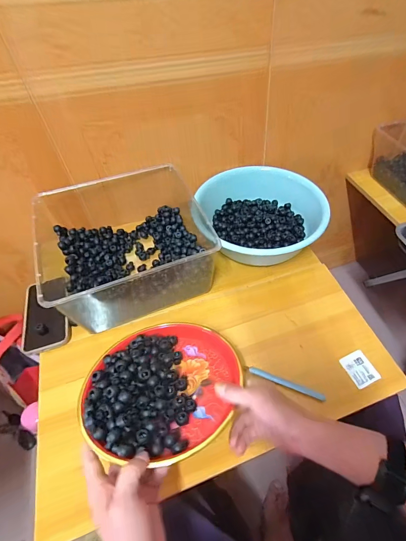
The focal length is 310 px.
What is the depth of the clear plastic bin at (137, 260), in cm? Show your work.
Edges: (35, 283), (218, 238)
Actual span ~ 38.1 cm
Span in the image = sqrt((218 - 35)**2 + (283 - 238)**2) = 188 px
Distance from the camera = focal length * actual span / span in the image = 310 * 38.1 / 188 = 62.8 cm
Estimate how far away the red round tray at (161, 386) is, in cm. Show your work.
Edges: (84, 384), (242, 384)
Actual span ~ 22.4 cm
Span in the image = 242 - 84 = 158 px
Distance from the camera = focal length * actual span / span in the image = 310 * 22.4 / 158 = 43.9 cm
